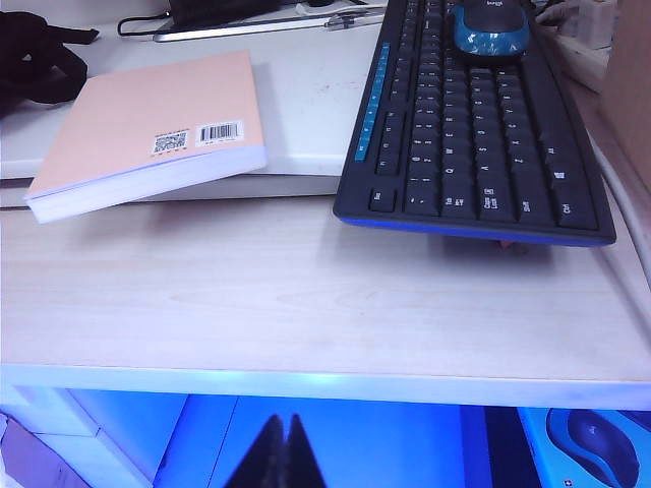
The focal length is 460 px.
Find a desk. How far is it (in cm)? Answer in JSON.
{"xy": [306, 294], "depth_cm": 30.0}
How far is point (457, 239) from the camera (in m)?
0.319
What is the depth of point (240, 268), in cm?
32.9
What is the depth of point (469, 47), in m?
0.346
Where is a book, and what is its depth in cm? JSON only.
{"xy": [152, 127], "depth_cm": 35.3}
